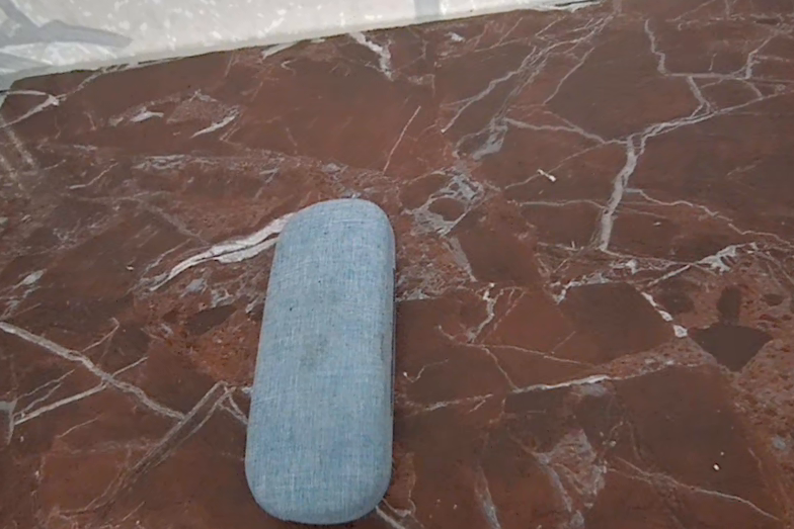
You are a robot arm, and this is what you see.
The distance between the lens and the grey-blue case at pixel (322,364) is 29 centimetres.
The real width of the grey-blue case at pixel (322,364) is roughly 6 centimetres.
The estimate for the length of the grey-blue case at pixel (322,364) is 15 centimetres.
